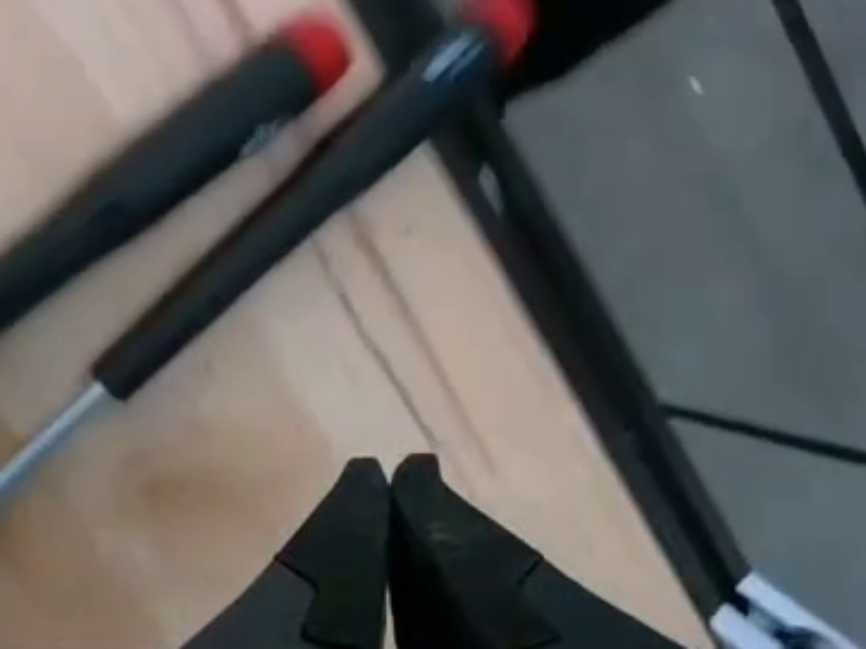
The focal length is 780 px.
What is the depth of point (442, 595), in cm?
7.4
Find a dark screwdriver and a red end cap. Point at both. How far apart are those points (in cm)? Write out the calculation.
Dark screwdriver: at (444, 79), depth ≈ 15.4 cm
Red end cap: at (311, 34), depth ≈ 14.7 cm
Gap in the image plane ≈ 2.7 cm
Depth gap = 15.4 - 14.7 = 0.7 cm
Distance = √(gap in the image plane² + depth gap²) = √(2.7² + 0.7²) = 2.8 cm
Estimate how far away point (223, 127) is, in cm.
13.8
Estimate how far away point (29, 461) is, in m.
0.125
